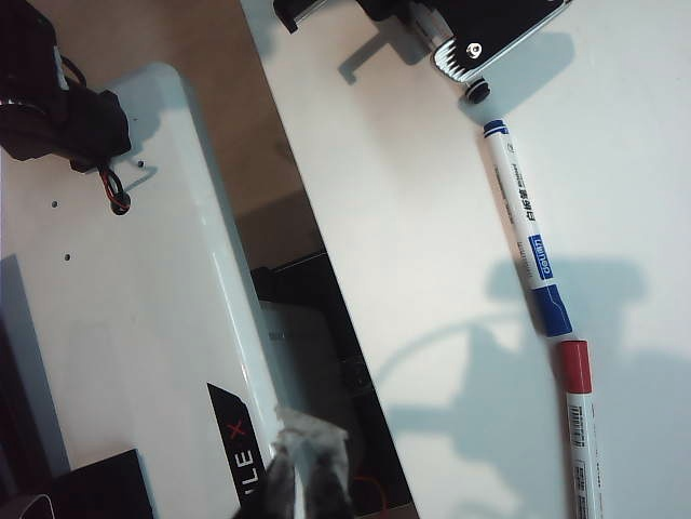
What's the depth to the point at (164, 97)? Reply in plain English.
The point at (164, 97) sits 41.6 cm from the camera.

What's the z-distance of the point at (355, 135) from the camera? Reply in plain English.
The z-distance from the camera to the point at (355, 135) is 36.7 cm.

quick q: the point at (95, 58) farther from cam than the point at (90, 124)?
yes

